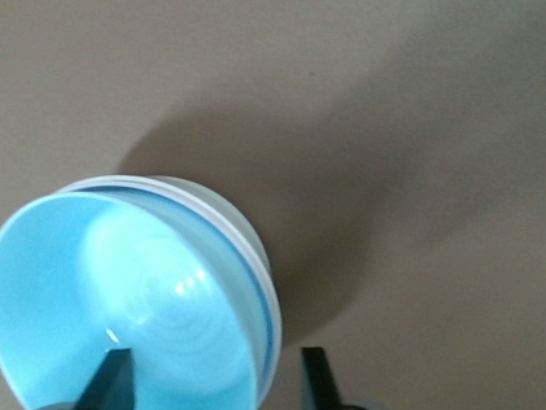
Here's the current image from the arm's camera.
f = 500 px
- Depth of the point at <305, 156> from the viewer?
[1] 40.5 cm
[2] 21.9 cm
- [2]
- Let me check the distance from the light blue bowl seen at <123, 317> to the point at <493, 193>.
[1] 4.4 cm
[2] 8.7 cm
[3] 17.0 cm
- [3]
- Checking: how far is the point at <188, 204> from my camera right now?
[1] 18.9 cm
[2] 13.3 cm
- [1]
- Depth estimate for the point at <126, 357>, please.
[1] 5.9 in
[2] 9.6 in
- [1]
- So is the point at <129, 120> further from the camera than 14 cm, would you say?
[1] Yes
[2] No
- [1]
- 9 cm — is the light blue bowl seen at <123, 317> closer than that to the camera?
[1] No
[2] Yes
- [1]
